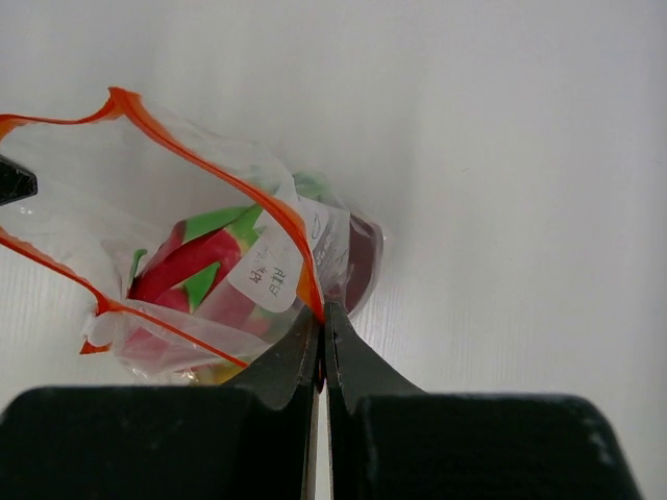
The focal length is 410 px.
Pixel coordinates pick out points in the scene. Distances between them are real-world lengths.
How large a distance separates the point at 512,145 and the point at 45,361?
45.2cm

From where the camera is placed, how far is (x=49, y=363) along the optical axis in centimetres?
32.4

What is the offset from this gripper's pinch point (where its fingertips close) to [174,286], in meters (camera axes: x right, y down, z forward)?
(-0.095, 0.001, 0.103)

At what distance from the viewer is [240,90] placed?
1.176 feet

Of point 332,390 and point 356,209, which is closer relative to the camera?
point 332,390

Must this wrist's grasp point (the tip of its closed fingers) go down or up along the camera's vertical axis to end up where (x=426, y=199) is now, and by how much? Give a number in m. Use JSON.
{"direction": "up", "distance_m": 0.070}

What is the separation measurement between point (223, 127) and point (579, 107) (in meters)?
0.349

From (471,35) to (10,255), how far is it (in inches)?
17.84

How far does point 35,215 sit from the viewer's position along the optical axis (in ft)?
1.068

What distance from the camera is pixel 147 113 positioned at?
1.131 feet

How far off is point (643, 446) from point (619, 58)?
0.388 meters

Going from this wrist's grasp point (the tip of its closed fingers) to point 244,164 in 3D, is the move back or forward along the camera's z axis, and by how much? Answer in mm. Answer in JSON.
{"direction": "forward", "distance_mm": 206}

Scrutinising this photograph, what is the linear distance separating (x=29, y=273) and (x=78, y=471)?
14.67 inches

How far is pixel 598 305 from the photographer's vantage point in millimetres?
394

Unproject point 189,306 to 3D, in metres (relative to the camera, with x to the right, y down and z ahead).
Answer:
(-0.089, 0.033, 0.251)

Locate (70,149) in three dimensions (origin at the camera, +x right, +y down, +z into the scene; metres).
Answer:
(-0.219, -0.086, 0.335)

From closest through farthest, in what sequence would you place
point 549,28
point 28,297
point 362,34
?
point 28,297
point 362,34
point 549,28

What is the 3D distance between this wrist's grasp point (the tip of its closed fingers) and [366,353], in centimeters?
5.5

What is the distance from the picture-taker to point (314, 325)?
0.116m

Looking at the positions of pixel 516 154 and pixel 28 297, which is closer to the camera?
pixel 28 297

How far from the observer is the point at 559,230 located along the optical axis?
39.3 centimetres

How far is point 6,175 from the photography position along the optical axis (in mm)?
208

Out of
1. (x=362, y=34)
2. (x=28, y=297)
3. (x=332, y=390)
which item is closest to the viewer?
(x=332, y=390)

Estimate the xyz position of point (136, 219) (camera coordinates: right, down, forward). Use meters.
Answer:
(-0.165, -0.029, 0.339)

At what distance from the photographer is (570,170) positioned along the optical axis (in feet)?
1.308

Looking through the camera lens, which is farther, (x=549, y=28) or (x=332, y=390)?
(x=549, y=28)

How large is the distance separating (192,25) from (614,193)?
0.432 metres
